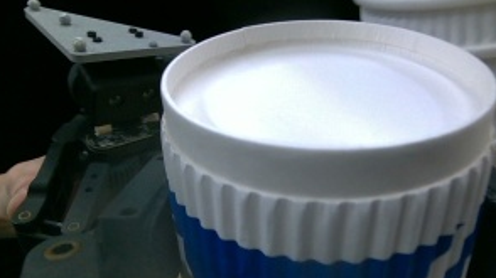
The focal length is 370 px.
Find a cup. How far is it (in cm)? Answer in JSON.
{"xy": [328, 122], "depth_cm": 6.4}
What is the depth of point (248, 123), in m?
0.063
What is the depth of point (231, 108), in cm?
6.8
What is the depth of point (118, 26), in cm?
19.7
